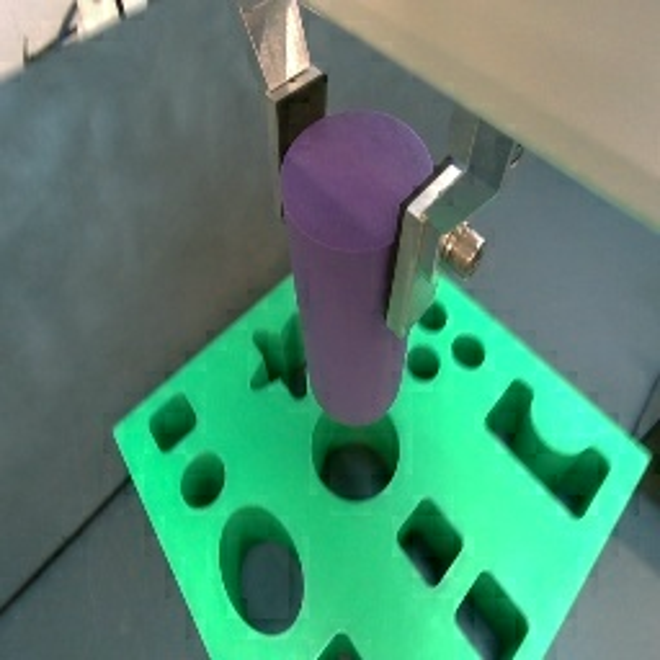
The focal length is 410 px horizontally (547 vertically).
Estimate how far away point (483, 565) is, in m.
0.203
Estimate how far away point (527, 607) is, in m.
0.193
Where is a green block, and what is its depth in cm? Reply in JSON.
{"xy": [504, 485], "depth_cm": 22.1}
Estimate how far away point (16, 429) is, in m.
0.251
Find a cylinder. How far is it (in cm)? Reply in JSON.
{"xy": [346, 179], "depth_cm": 12.4}
